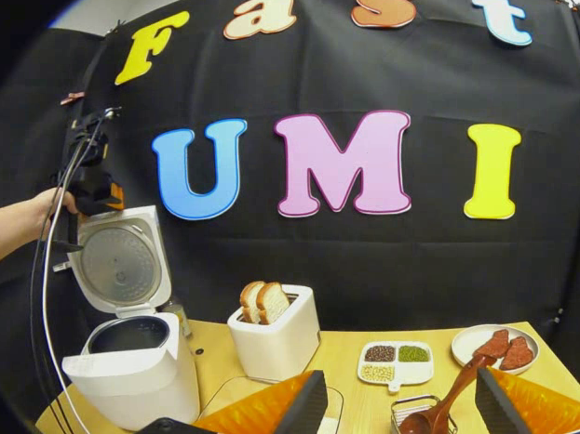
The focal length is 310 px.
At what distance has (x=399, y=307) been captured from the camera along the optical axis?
0.768m

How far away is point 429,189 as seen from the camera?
2.323 ft

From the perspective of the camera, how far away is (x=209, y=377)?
1.896ft

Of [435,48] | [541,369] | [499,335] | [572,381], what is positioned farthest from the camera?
[435,48]

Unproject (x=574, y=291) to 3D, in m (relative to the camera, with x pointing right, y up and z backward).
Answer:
(0.902, -0.271, -0.611)

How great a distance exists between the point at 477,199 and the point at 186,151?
0.842m

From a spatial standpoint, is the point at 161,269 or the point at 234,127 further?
the point at 234,127

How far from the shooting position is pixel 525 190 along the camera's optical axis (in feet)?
2.112

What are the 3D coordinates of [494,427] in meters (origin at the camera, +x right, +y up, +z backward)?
(0.073, -0.100, -0.071)

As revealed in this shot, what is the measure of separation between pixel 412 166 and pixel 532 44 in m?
0.668

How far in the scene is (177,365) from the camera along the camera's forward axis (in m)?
0.425

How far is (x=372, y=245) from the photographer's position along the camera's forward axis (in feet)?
2.497

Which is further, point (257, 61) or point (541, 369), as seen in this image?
point (257, 61)

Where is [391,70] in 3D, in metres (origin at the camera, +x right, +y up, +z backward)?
(0.232, 0.460, -0.691)

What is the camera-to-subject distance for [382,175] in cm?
73.1

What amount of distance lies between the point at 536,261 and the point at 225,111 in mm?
1056

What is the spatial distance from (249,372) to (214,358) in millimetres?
158

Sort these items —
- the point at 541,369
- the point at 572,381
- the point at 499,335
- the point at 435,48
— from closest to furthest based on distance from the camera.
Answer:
the point at 572,381 < the point at 541,369 < the point at 499,335 < the point at 435,48

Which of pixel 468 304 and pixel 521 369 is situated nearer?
pixel 521 369

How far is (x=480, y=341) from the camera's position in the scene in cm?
52.0

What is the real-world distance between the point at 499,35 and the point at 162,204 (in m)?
1.203

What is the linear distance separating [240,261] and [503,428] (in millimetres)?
819

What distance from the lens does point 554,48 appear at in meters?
0.547
